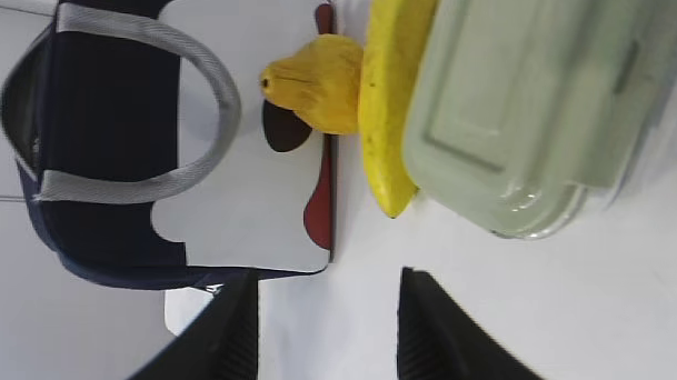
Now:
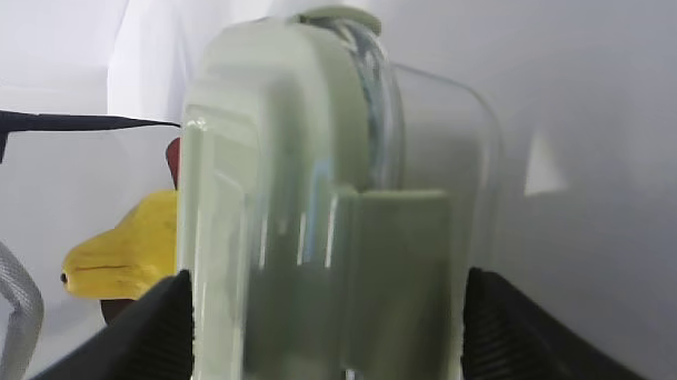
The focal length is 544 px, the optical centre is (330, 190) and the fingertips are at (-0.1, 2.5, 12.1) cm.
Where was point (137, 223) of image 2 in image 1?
[318, 53]
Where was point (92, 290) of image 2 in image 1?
[283, 97]
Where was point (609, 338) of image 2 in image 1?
out of view
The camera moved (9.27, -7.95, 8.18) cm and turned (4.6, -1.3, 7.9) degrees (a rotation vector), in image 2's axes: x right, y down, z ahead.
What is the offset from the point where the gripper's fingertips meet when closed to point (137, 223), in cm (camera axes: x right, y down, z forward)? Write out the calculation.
Match in image 1: (318, 53)
Lens distortion: small
With the camera's turn undone = (318, 53) rotated by (-4.6, 1.3, -7.9) degrees = (315, 101)
Shift in x = 315 - 137 = 178 px
Pixels from centre = 315 - 330 = -15 px
Depth = (focal length * move right - pixels from centre * move ahead) / shift = (544 * 9.27 - (-15) * 8.18) / 178 = (5042.88 - (-122.7)) / 178 = 5165.58 / 178 = 29.0 cm
Right of the camera = (x - centre x) * depth / focal length = (137 - 330) * 29.0 / 544 = -10.3 cm
Down from the camera = (y - centre y) * depth / focal length = (223 - 190) * 29.0 / 544 = 1.8 cm
From the fingertips = (right, down, depth) - fingertips = (-10.3, 1.8, 29.0) - (-0.1, 2.5, 12.1) = (-10.2, -0.7, 16.9) cm
If I closed now, would that point be between the fingertips? no
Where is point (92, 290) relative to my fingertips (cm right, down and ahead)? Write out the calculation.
Match in image 1: (283, 97)
Lens distortion: small
With the camera's turn undone = (283, 97) rotated by (-4.6, 1.3, -7.9) degrees = (287, 148)
Shift in x = 287 - 92 = 195 px
Pixels from centre = 287 - 330 = -43 px
Depth = (focal length * move right - pixels from centre * move ahead) / shift = (544 * 9.27 - (-43) * 8.18) / 195 = (5042.88 - (-351.74)) / 195 = 5394.62 / 195 = 27.7 cm
Right of the camera ≈ -11.9 cm
Down from the camera ≈ 5.0 cm
From the fingertips = (right, down, depth) - fingertips = (-11.9, 5.0, 27.7) - (-0.1, 2.5, 12.1) = (-11.8, 2.5, 15.6) cm
If I closed now, would that point be between the fingertips? no
